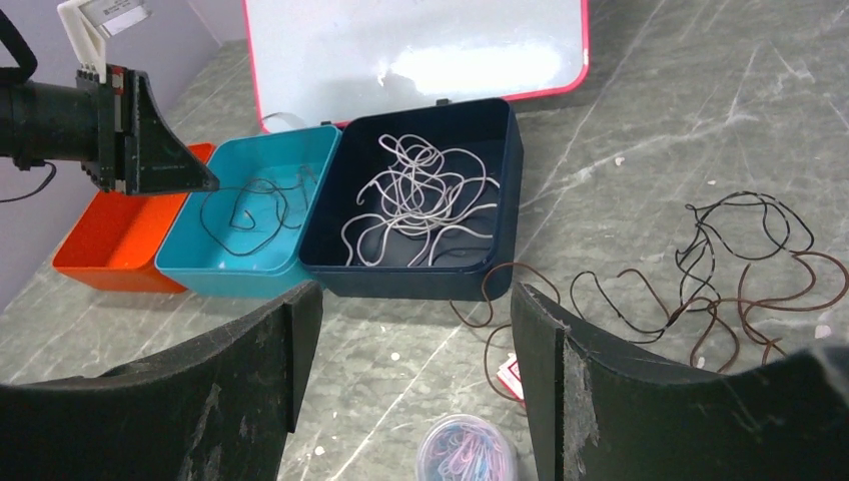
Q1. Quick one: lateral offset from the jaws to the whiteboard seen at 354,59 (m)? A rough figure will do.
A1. Left 0.09 m.

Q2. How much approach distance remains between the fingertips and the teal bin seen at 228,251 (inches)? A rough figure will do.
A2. 9 in.

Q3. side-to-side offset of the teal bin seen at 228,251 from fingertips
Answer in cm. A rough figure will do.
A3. Left 23 cm.

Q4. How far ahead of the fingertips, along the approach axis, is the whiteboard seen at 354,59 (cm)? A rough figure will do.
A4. 40 cm.

